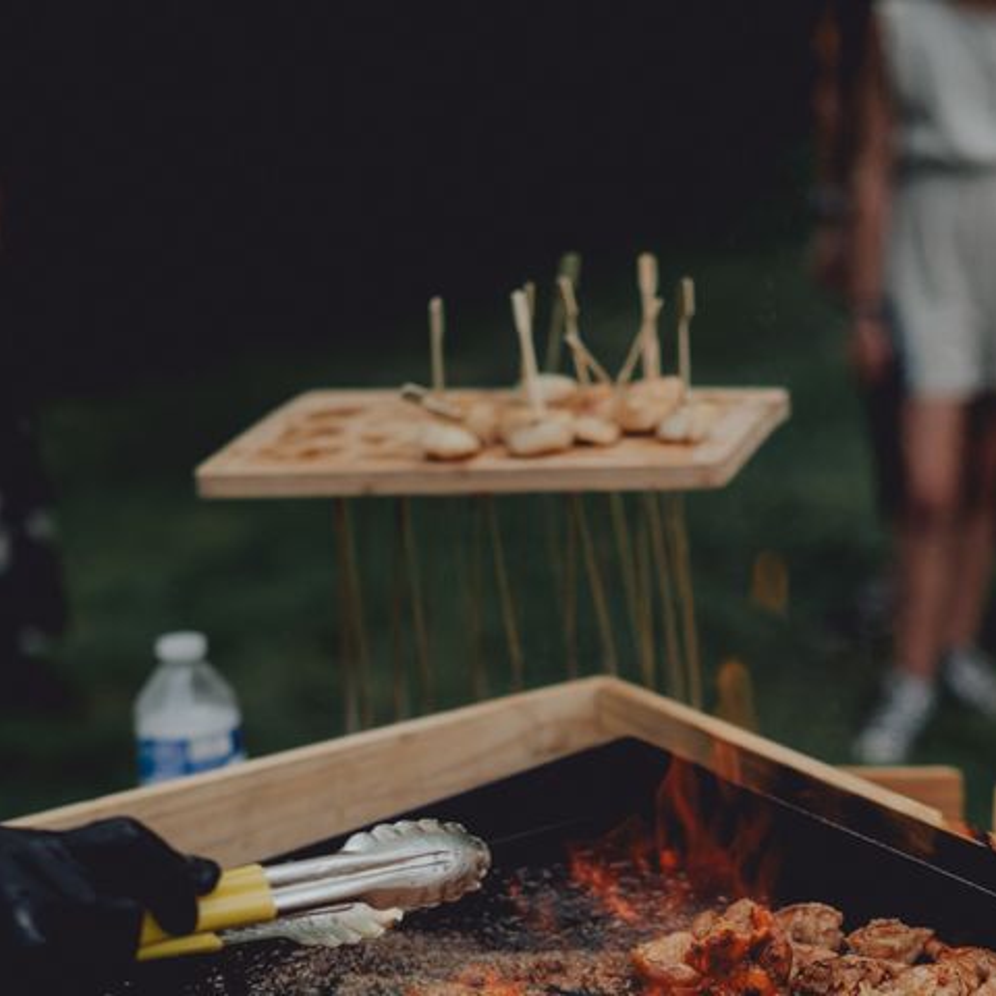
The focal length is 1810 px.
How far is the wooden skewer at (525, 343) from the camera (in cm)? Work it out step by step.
Opposite edges: (519, 288), (534, 413)
Real span ~ 21.7 cm
Span in the image = sqrt((534 - 519)**2 + (413 - 288)**2) = 126 px
Distance = focal length * real span / span in the image = 1810 * 21.7 / 126 = 311.7 cm
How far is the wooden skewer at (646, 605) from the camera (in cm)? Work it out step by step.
Opposite edges: (640, 497), (649, 688)
Real span ~ 35.0 cm
Span in the image = sqrt((649 - 640)**2 + (688 - 497)**2) = 191 px
Distance = focal length * real span / span in the image = 1810 * 35.0 / 191 = 331.7 cm
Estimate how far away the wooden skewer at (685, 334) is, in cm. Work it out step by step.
Opposite edges: (688, 276), (683, 390)
Real span ~ 19.5 cm
Span in the image = sqrt((688 - 683)**2 + (390 - 276)**2) = 114 px
Distance = focal length * real span / span in the image = 1810 * 19.5 / 114 = 309.6 cm
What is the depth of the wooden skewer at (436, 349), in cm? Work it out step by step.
Opposite edges: (435, 295), (439, 391)
Real span ~ 16.4 cm
Span in the image = sqrt((439 - 435)**2 + (391 - 295)**2) = 96 px
Distance = focal length * real span / span in the image = 1810 * 16.4 / 96 = 309.2 cm
